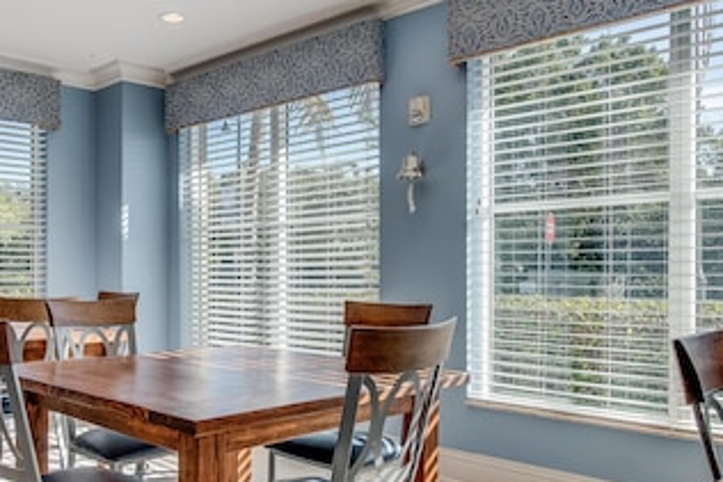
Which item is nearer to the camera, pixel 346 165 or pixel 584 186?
pixel 584 186

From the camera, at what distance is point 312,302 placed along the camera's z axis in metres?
4.54

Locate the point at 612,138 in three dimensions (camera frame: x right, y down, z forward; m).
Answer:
(1.10, -0.46, 3.36)

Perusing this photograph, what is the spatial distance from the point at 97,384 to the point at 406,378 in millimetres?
903

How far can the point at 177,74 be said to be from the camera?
5.36 metres

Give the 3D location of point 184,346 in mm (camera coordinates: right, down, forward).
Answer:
(-1375, 810, 5274)

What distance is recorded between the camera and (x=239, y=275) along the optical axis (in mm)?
4999

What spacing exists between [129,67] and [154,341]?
211 cm

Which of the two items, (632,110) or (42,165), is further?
(42,165)

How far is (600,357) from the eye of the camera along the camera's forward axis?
3348 millimetres

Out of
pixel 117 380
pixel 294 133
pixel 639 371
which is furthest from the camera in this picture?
pixel 294 133

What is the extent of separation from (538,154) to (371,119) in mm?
1083

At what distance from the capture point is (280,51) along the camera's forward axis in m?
4.61

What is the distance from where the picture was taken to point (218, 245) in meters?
5.15

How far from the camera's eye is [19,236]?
4.98 m

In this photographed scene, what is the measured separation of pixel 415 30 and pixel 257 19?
3.42 feet

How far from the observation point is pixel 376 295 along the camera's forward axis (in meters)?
4.17

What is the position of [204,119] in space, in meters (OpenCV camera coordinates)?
(-1.16, -0.88, 5.09)

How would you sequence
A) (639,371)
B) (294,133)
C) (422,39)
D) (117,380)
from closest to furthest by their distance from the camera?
(117,380) → (639,371) → (422,39) → (294,133)

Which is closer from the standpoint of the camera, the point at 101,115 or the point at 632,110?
the point at 632,110

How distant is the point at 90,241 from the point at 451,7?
10.9 feet

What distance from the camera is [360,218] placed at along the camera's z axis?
4.30 meters

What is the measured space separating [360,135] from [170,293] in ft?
7.03
